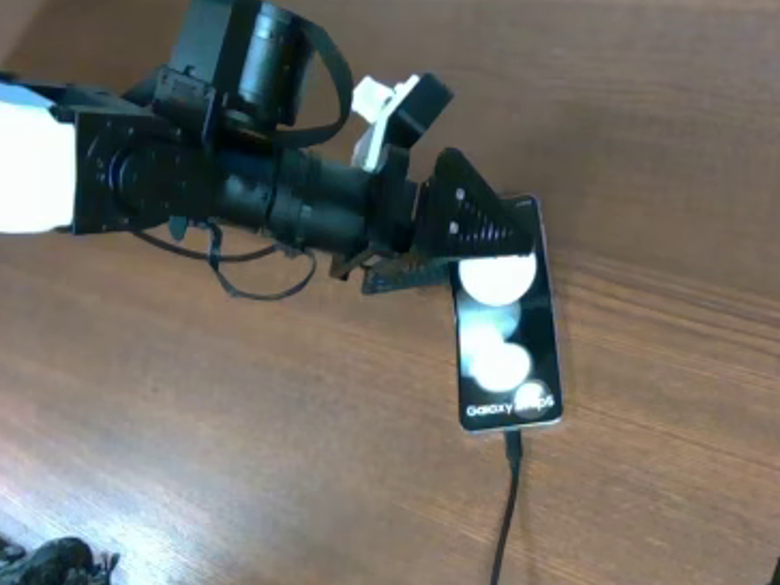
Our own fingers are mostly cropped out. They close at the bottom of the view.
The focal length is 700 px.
Along the camera's viewing axis, the phone is 0.483 m out.
Compared with the fingertips, the phone sits off to the side by 0.042 m to the right.
